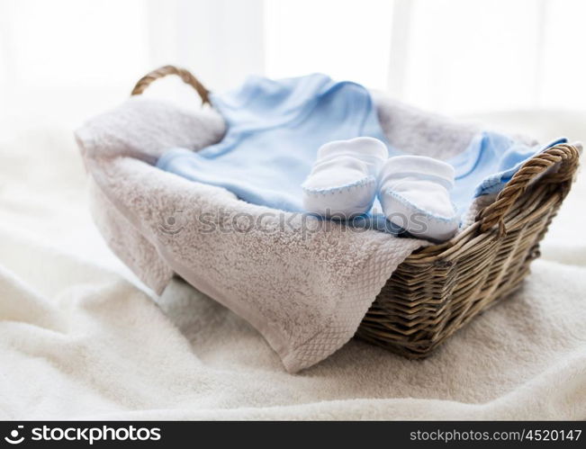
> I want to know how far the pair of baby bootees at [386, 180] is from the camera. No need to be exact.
777 millimeters.
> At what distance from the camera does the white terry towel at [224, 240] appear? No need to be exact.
816 millimeters.
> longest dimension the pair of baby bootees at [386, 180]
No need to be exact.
107 millimeters.
